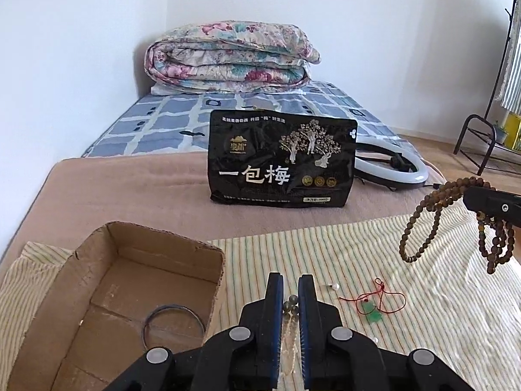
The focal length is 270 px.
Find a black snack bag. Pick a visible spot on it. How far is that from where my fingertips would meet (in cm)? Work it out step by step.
Where the fingertips would meet: pixel (288, 283), depth ~ 13.1 cm
Black snack bag: pixel (267, 157), depth ~ 40.9 cm
Ahead = object depth - fingertip depth = 40.9 - 13.1 = 27.8 cm
Right of the fingertips ~ -3.3 cm
Down from the fingertips ~ -12.4 cm
Straight-line distance = sqrt(ahead**2 + right**2 + down**2) = sqrt(27.8**2 + (-3.3)**2 + (-12.4)**2) = 30.6 cm
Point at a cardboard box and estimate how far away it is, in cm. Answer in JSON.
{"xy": [83, 336], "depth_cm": 20.5}
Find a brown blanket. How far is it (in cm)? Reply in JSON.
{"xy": [164, 192], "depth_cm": 43.3}
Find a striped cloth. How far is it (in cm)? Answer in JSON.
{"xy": [492, 328], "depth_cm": 27.9}
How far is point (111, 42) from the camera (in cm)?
58.8
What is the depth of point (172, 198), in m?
0.42
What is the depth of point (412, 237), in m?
0.42
